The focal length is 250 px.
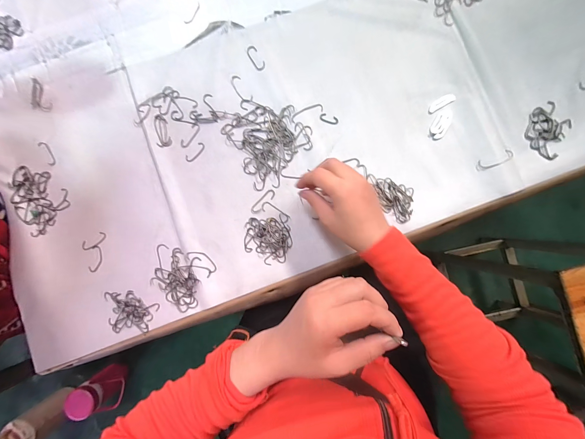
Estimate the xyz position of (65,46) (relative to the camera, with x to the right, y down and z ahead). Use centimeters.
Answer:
(-35.9, -27.3, 40.0)

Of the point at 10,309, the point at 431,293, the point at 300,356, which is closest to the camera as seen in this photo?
the point at 300,356

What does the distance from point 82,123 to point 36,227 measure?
0.170 m

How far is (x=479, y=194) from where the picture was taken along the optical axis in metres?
0.364

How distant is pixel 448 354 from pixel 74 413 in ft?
4.137

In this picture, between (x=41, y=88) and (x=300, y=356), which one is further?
(x=41, y=88)

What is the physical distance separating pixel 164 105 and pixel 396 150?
1.180 ft

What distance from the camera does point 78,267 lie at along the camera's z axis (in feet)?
1.230

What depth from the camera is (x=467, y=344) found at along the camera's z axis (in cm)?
24.3

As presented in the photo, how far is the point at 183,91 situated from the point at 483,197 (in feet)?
1.549

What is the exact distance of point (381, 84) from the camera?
38.1cm

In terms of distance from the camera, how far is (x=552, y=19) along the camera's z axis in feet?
1.256

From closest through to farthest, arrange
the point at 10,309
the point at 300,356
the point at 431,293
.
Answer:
the point at 300,356 → the point at 431,293 → the point at 10,309

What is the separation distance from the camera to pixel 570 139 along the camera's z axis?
36.3 centimetres

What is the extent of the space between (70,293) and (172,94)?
13.16 inches

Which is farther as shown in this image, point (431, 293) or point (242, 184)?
point (242, 184)

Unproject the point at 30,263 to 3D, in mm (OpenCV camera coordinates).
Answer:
(-386, 65, 372)

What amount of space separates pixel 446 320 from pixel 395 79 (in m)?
0.337

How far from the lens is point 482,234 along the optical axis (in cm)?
113.0

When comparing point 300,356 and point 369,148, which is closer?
point 300,356

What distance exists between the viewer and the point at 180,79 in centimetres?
39.1

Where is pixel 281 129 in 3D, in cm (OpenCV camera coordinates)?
(-1.7, -13.5, 37.9)

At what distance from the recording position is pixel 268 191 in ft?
1.232
